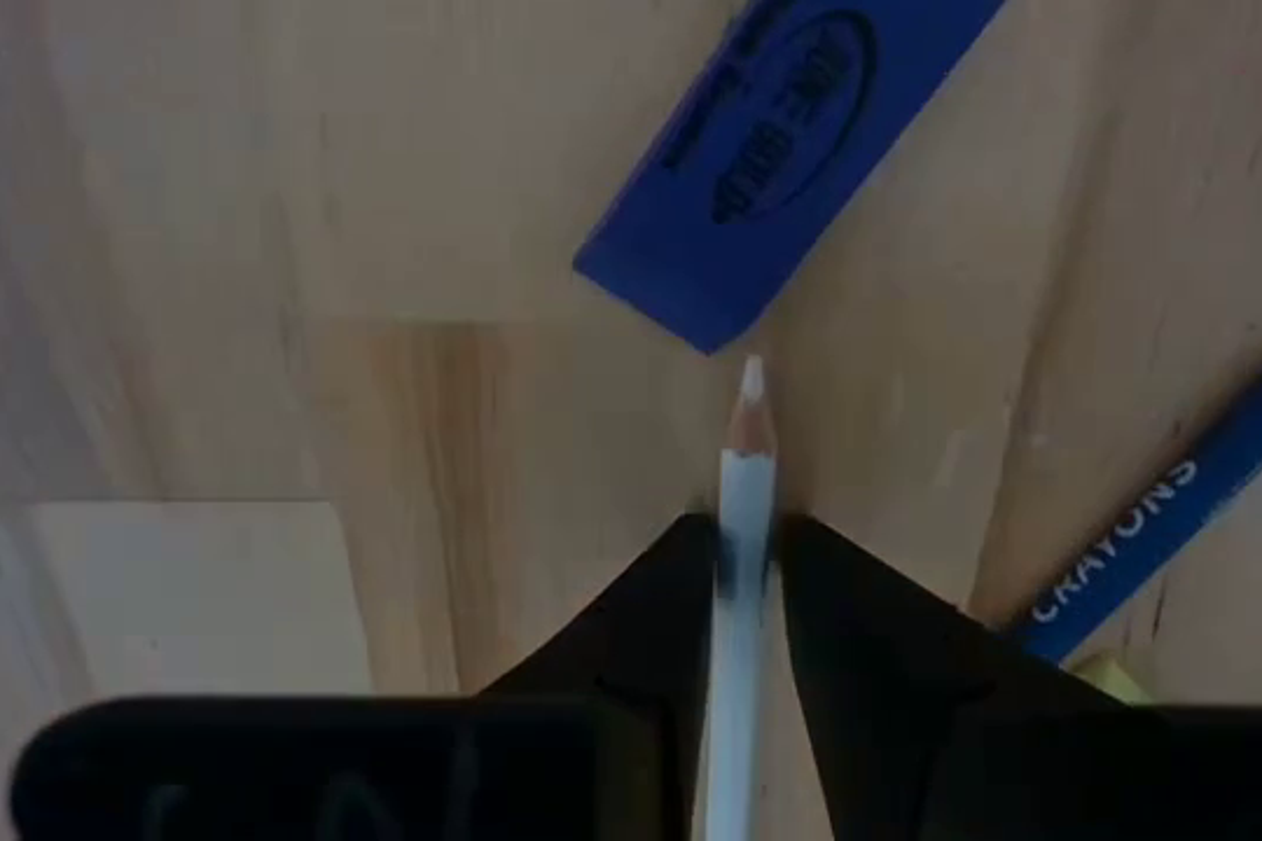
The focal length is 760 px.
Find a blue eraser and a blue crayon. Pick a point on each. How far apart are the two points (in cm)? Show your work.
Blue eraser: at (784, 129), depth: about 7.9 cm
Blue crayon: at (1165, 508), depth: about 10.3 cm
Offset across the image: about 7.0 cm
Depth offset = 10.3 - 7.9 = 2.4 cm
Total distance = sqrt(offset across the image^2 + depth offset^2) = sqrt(7.0^2 + 2.4^2) = 7.4 cm
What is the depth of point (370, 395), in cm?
9.5
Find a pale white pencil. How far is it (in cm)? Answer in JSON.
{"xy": [742, 505], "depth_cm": 10.3}
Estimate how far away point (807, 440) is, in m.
0.10
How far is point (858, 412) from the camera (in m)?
0.10
